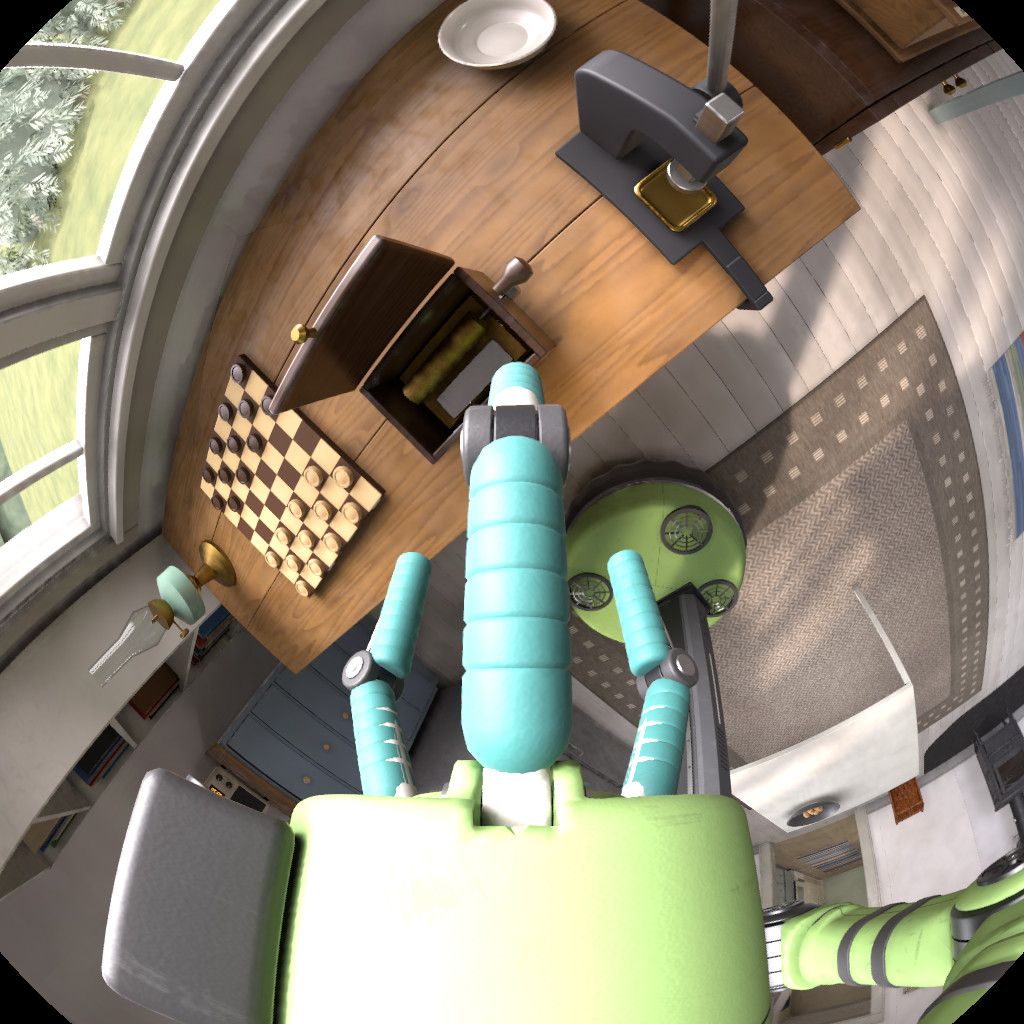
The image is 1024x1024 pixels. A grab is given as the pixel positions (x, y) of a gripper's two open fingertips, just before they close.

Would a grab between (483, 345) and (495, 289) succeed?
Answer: No

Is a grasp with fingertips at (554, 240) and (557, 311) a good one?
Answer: No

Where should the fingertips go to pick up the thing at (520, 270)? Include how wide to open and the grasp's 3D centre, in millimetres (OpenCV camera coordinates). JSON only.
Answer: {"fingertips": [[512, 243], [518, 313]], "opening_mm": 64, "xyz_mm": [3, -200, 310]}

